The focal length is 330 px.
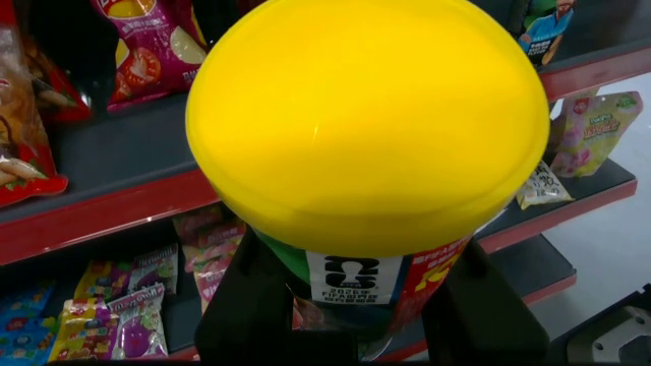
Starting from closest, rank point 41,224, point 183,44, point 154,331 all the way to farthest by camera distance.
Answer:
point 41,224 < point 183,44 < point 154,331

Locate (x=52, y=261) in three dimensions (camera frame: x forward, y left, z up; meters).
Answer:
(0.770, 0.626, -0.174)

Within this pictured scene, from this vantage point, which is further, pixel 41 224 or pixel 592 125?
pixel 592 125

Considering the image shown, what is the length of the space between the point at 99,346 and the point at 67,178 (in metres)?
0.45

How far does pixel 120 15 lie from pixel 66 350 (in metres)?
0.62

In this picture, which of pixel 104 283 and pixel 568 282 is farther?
pixel 568 282

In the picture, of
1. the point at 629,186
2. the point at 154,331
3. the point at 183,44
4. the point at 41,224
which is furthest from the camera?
the point at 629,186

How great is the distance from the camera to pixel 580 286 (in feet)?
4.17

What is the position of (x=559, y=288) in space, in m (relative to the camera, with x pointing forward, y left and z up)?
(1.121, -0.813, -0.346)

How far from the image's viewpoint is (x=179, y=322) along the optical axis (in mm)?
656

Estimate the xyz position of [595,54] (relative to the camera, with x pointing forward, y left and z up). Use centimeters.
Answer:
(44.5, -37.1, 18.0)

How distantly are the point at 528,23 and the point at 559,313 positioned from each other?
1.18 metres

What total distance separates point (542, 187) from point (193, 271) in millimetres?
843

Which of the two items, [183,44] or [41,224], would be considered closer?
[41,224]

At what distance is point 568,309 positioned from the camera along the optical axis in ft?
3.97

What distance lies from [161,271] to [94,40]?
0.46 m

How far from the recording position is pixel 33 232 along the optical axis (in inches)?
12.99

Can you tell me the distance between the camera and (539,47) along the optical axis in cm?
40.5

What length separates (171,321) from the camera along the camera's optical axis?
2.155 feet

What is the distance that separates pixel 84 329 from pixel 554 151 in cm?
113.6

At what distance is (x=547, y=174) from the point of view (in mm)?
830

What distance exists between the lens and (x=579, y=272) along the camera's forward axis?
130.0cm

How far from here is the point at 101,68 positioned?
51.2 centimetres
